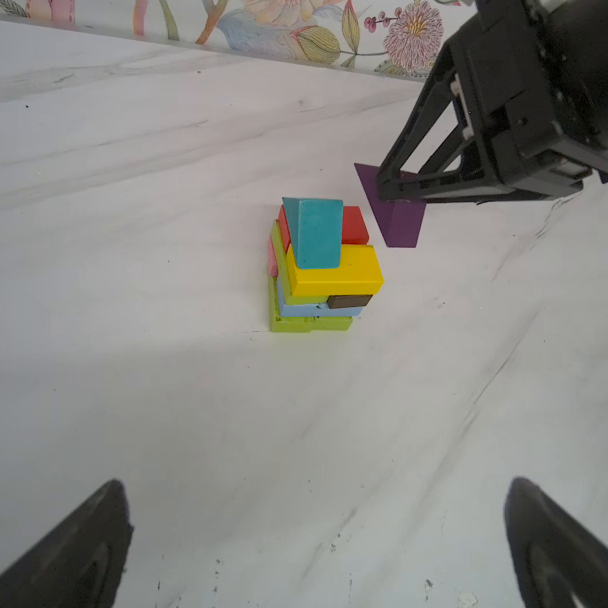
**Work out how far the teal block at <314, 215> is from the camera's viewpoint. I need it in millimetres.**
approximately 240mm

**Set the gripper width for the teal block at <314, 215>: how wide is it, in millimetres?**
approximately 33mm

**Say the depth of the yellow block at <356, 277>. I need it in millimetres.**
approximately 253mm

